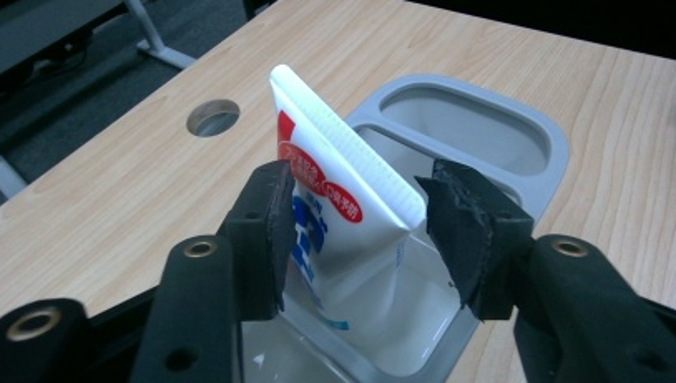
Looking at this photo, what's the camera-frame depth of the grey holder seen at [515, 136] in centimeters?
I'd estimate 14.5 centimetres.
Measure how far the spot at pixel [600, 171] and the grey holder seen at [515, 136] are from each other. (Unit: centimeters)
15.4 centimetres or so.
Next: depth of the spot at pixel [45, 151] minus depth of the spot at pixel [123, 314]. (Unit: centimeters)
121.0 centimetres farther.
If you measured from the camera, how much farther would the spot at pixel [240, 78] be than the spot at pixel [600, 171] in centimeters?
About 10.9 centimetres.
